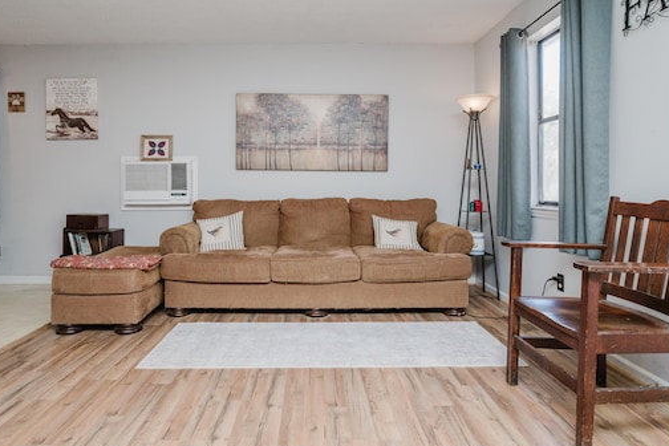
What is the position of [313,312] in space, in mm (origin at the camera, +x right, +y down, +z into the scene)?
(-160, 682, 3539)

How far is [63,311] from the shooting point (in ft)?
10.1

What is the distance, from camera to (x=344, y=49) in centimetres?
464

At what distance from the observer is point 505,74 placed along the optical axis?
3.71 meters

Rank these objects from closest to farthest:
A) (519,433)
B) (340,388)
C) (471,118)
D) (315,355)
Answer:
(519,433) < (340,388) < (315,355) < (471,118)

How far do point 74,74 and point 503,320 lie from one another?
4615 mm

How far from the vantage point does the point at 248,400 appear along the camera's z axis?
2087 millimetres

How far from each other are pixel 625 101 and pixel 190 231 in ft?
10.2

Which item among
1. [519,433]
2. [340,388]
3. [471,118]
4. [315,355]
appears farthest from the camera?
[471,118]

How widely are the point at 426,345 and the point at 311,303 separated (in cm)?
104

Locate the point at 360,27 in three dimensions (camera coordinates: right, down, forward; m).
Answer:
(0.23, -1.79, 4.15)

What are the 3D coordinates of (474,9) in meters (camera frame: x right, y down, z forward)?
(1.16, -1.77, 3.80)

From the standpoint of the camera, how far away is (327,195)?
4688 mm

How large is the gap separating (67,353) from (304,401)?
1.56 metres

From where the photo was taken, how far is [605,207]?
253cm

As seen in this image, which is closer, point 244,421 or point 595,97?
point 244,421

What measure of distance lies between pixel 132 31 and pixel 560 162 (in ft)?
12.5

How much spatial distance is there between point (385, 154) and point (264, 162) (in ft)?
4.03

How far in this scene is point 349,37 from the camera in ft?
14.6

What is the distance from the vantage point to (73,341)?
2912mm

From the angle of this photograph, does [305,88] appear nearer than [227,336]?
No

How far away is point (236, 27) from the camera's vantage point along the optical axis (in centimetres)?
411
